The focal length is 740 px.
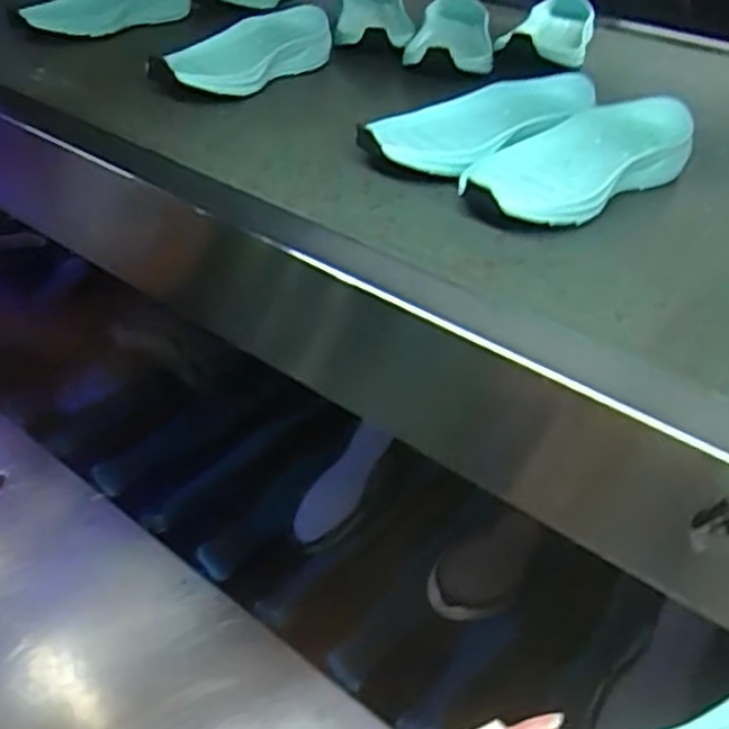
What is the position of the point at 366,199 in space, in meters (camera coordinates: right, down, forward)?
(0.001, -0.113, 0.511)

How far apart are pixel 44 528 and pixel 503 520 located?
0.481 metres

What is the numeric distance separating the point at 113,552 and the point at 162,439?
187mm

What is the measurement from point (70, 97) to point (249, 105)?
153 mm

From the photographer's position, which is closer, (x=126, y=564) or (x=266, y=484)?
(x=126, y=564)

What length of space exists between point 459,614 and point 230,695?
8.56 inches

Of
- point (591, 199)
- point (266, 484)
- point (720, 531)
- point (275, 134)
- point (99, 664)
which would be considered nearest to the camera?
point (720, 531)

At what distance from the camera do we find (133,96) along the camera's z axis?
2.107 feet

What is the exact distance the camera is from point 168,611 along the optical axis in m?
0.708

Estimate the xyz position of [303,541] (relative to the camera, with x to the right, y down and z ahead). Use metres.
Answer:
(-0.069, 0.200, 0.840)

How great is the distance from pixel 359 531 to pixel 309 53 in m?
0.500

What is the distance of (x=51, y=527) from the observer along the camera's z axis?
2.535 ft

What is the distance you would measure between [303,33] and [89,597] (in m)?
0.587

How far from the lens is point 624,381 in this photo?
1.191 feet

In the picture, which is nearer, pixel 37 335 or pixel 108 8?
pixel 108 8

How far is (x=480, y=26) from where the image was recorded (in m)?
0.843

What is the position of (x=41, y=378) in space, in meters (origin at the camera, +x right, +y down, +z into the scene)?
(-0.404, 0.018, 0.929)

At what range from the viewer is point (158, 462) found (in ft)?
2.991

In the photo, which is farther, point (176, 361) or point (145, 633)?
point (176, 361)

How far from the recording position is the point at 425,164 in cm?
52.5

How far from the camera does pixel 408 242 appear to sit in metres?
0.468

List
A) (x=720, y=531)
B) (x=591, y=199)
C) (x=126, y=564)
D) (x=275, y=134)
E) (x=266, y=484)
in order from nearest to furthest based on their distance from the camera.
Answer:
(x=720, y=531) < (x=591, y=199) < (x=275, y=134) < (x=126, y=564) < (x=266, y=484)

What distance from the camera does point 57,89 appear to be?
2.127 ft
